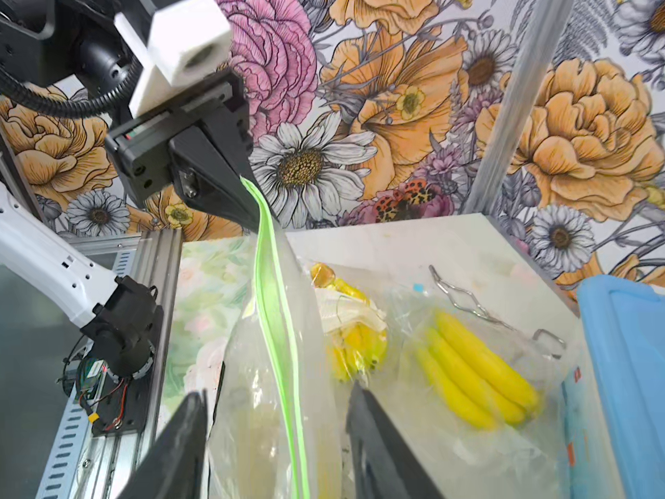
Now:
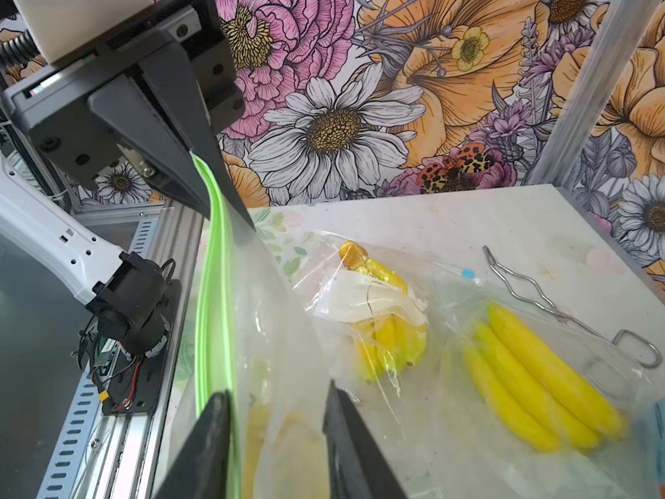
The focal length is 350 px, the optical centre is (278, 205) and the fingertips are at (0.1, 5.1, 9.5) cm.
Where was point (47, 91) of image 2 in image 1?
[140, 136]
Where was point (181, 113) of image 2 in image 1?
[232, 152]
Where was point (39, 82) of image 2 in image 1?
[131, 129]
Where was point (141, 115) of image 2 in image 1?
[208, 153]
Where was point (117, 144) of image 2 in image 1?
[179, 173]
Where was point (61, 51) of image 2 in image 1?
[146, 109]
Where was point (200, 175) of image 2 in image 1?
[251, 195]
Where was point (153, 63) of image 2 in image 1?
[212, 119]
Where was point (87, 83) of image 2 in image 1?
[168, 131]
